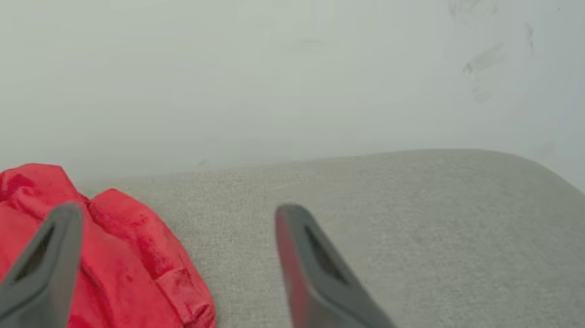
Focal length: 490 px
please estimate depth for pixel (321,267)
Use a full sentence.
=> The distance between the lens and pixel (321,267) is 94 millimeters.
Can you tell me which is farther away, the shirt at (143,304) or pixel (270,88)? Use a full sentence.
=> As for the shirt at (143,304) and pixel (270,88), the farther away is pixel (270,88).
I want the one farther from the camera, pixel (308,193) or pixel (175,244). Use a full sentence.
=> Comparing pixel (308,193) with pixel (175,244), the object at greater depth is pixel (308,193).
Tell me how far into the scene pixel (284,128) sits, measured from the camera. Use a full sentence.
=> The camera sees pixel (284,128) at a depth of 649 millimeters.
